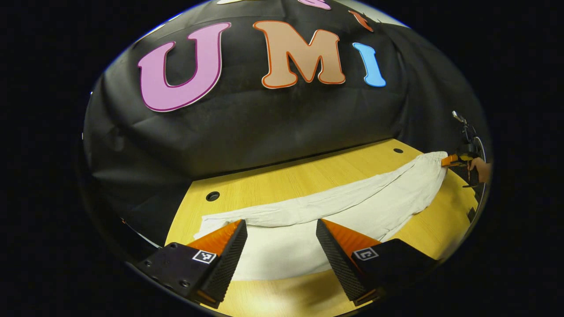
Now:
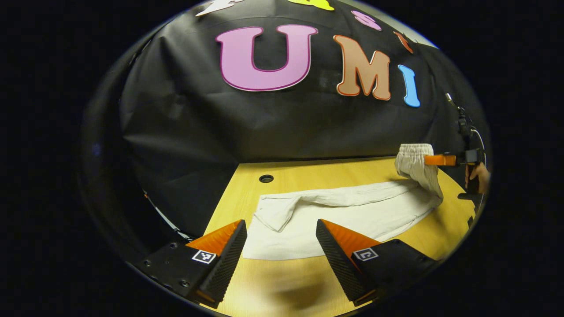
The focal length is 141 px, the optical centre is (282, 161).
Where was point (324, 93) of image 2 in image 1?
[250, 91]
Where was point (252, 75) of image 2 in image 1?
[166, 94]
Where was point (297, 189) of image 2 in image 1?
[241, 205]
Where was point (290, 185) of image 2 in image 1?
[234, 202]
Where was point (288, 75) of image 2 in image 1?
[200, 83]
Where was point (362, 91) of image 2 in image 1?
[302, 78]
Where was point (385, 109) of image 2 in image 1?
[340, 95]
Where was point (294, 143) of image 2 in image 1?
[232, 154]
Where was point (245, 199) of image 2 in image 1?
[191, 221]
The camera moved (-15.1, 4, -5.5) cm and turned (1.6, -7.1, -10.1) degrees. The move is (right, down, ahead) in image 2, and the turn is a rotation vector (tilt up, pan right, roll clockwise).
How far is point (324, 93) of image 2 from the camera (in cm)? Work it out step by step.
Same point in image 1: (250, 91)
Lens distortion: too large to triangulate
Estimated depth ≈ 41.1 cm
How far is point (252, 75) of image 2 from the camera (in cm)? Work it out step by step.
Same point in image 1: (166, 94)
Lens distortion: too large to triangulate
Estimated depth ≈ 34.5 cm
